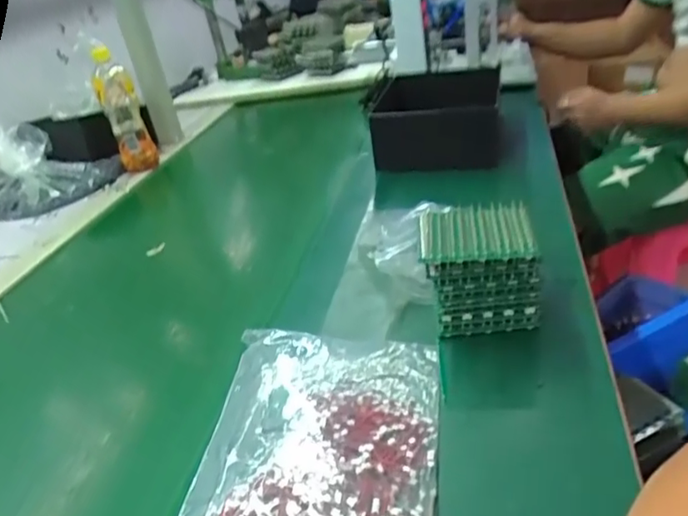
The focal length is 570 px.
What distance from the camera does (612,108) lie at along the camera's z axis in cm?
131.9

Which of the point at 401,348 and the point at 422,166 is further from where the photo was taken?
the point at 422,166

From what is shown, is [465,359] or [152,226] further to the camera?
[152,226]

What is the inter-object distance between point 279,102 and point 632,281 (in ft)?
3.041

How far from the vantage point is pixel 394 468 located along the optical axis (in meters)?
0.385

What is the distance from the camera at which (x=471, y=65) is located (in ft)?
4.124

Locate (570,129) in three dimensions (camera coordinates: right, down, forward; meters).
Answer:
(0.531, -0.302, 1.342)

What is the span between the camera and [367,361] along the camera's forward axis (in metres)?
0.491

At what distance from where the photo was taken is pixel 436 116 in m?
0.802

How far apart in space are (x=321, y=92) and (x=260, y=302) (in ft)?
1.792

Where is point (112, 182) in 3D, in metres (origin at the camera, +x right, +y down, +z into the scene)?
(-0.429, -0.140, 1.061)

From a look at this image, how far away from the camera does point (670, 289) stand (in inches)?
46.78

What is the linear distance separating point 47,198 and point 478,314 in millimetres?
810

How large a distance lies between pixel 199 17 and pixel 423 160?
1.030 metres

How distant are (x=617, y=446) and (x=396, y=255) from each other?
0.247 meters

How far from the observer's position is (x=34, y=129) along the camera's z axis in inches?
42.34

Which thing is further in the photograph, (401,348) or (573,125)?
(573,125)

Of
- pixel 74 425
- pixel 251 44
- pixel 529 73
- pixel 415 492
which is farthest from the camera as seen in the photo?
pixel 251 44

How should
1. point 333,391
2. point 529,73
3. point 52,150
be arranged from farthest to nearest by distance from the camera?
point 529,73 → point 52,150 → point 333,391

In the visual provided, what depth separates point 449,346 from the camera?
0.498m

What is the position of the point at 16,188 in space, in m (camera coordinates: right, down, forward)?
(-0.569, -0.121, 0.992)

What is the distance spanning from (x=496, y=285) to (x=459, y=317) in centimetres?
4.4

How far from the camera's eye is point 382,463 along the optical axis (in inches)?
15.28
